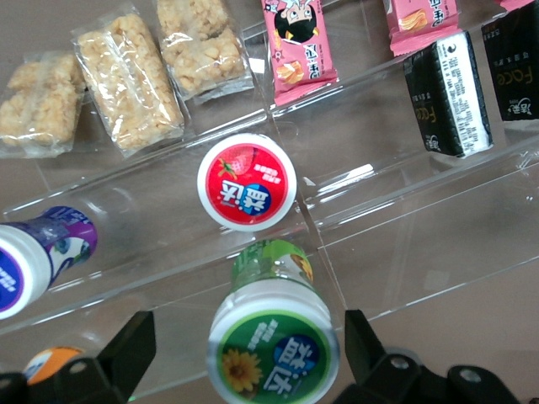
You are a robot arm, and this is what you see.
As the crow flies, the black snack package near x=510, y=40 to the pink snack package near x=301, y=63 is fourteen centimetres.
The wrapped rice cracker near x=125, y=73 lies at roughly twenty-eight centimetres from the camera.
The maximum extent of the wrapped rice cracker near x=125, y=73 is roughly twelve centimetres.
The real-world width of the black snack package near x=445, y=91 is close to five centimetres.
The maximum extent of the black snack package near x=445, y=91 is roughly seven centimetres.
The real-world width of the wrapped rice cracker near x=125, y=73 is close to seven centimetres.
